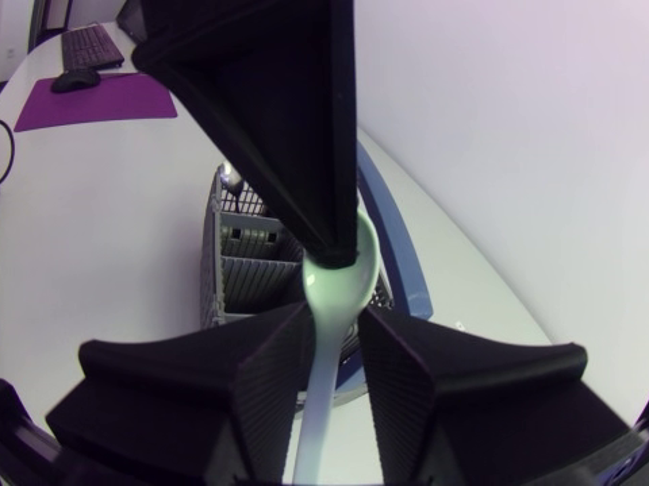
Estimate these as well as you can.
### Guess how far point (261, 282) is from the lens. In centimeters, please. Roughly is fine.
26cm from the camera.

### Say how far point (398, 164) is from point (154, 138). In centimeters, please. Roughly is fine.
Best guess: 62cm.

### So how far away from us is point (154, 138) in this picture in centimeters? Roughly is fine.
I'd say 45cm.

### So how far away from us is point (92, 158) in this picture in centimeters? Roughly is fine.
It's 36cm away.

